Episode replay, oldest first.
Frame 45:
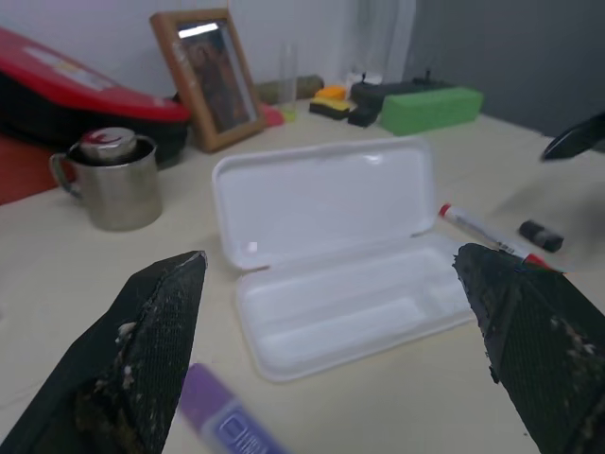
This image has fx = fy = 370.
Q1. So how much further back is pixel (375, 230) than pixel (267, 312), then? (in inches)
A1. 2.5

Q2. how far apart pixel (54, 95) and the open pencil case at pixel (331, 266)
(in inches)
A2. 11.9

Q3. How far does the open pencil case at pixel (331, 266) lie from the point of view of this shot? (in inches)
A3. 13.0

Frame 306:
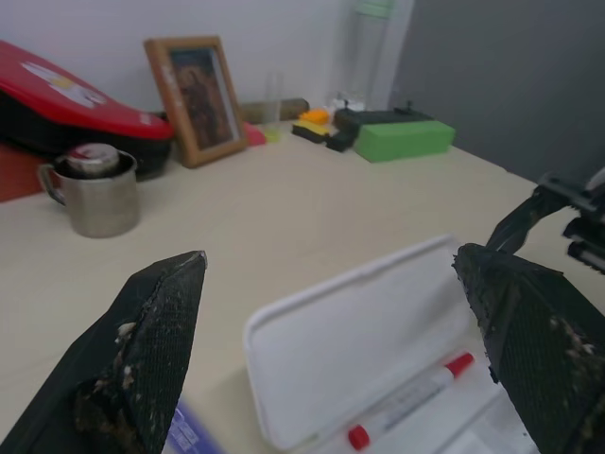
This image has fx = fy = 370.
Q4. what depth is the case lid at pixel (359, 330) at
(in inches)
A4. 9.8

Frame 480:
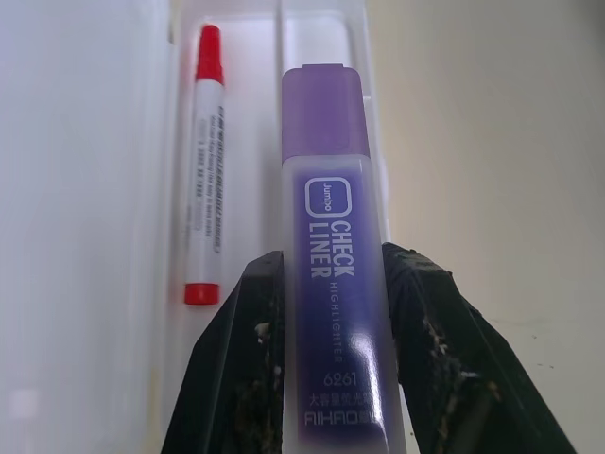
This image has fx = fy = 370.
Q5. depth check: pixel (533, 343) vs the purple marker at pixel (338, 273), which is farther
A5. pixel (533, 343)

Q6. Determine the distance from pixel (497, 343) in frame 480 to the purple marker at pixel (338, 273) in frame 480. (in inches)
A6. 1.3

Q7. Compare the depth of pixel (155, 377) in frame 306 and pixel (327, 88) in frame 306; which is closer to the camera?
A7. pixel (155, 377) in frame 306

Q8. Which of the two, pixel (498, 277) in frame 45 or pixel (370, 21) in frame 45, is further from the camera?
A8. pixel (370, 21) in frame 45

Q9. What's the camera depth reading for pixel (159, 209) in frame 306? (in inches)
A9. 18.0

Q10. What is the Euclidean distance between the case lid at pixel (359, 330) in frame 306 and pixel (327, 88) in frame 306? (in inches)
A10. 29.8

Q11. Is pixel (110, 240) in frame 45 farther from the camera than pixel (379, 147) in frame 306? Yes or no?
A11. no

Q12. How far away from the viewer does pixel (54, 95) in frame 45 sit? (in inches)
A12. 13.6

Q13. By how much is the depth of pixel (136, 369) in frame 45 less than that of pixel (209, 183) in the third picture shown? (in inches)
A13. 3.8

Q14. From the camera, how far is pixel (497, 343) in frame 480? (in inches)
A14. 2.4

